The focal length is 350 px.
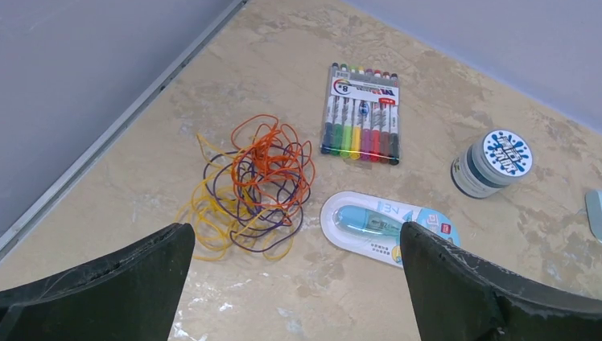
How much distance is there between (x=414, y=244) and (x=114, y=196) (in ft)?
1.196

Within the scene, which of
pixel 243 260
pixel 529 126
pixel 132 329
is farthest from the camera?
pixel 529 126

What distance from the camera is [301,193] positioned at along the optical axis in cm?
40.8

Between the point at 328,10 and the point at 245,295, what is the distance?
1.406 feet

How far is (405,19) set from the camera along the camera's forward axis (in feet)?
1.734

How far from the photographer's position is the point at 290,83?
0.475 metres

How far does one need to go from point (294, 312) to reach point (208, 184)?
0.569ft

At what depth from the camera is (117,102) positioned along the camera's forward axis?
451mm

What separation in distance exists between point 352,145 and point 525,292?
36.1 cm

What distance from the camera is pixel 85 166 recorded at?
1.362 feet

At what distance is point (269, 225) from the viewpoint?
0.394 metres

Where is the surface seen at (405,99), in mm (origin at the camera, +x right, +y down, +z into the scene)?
(147, -100, 482)

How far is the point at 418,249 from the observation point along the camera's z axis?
12.2cm

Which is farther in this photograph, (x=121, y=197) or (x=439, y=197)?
(x=439, y=197)

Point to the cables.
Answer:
(249, 186)

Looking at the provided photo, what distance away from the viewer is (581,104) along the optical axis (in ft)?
1.587

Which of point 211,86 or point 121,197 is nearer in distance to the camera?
point 121,197

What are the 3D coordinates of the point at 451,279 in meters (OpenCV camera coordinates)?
(0.042, 0.030, 0.094)

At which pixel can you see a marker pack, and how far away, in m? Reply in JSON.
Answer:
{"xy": [361, 112], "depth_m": 0.450}
